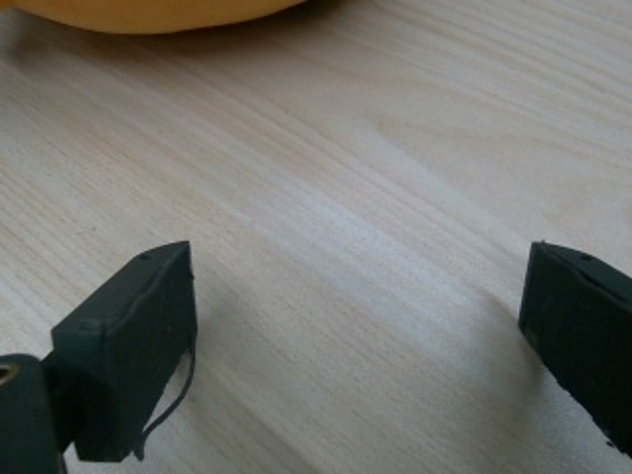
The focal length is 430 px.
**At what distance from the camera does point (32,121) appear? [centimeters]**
About 13.7 centimeters

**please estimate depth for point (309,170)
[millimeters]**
About 126 millimeters

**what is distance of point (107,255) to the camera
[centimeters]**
About 11.3 centimeters

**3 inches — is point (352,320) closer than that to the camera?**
No

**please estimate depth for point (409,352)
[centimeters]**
About 10.0 centimeters

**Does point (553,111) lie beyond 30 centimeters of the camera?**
No

